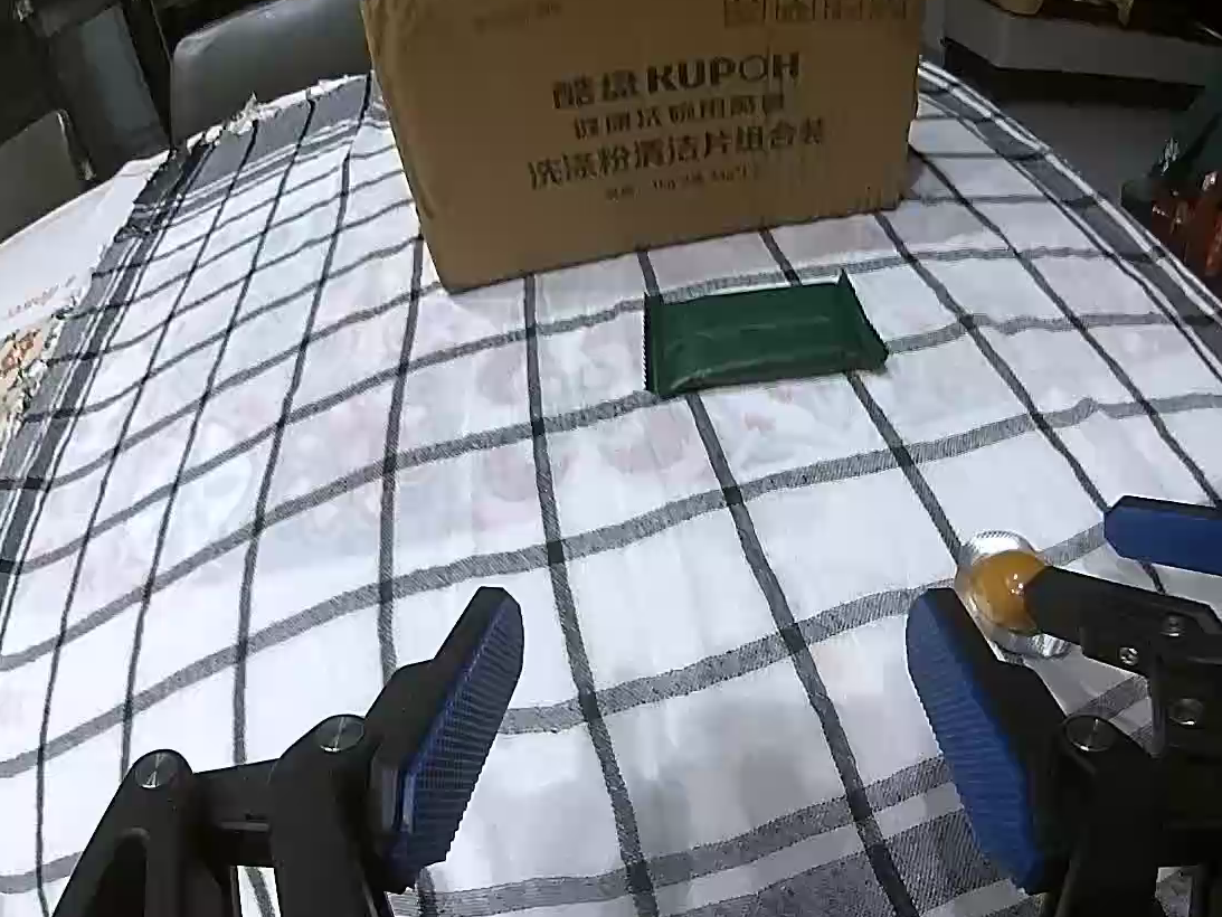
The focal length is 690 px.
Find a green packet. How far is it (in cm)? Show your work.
Position in the image: (812, 330)
Edge pixels: (644, 348), (868, 321)
Size in pixels = sqrt((868 - 644)^2 + (348 - 321)^2) = 226 px
Actual size ≈ 8.9 cm
Depth = focal length * actual size / size in pixels = 690 * 8.9 / 226 = 27.2 cm
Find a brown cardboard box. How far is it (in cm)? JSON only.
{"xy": [595, 82], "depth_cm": 24.4}
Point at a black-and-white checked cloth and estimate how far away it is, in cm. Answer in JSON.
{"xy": [712, 885], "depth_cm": 14.6}
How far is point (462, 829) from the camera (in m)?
0.155
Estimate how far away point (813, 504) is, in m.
0.223
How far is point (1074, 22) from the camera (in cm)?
182.6
